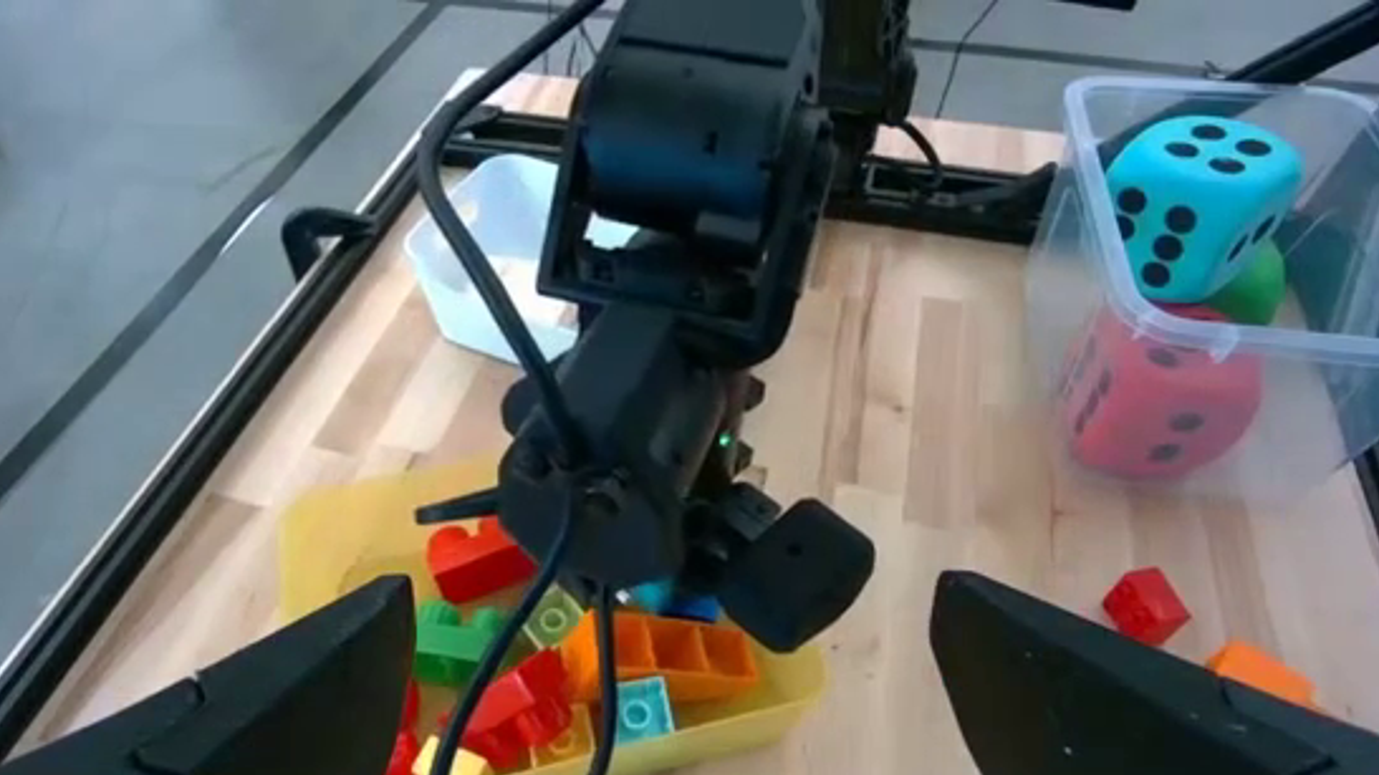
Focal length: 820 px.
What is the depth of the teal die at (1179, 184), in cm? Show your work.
True size ~ 9.1 cm
Endpoints: (1133, 143), (1251, 249)
Size in pixels = sqrt((1251 - 1133)**2 + (249 - 143)**2) = 159 px
Distance = focal length * true size / size in pixels = 820 * 9.1 / 159 = 46.9 cm
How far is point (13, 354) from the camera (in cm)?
197.3
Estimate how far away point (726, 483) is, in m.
0.35
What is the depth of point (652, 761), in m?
0.40
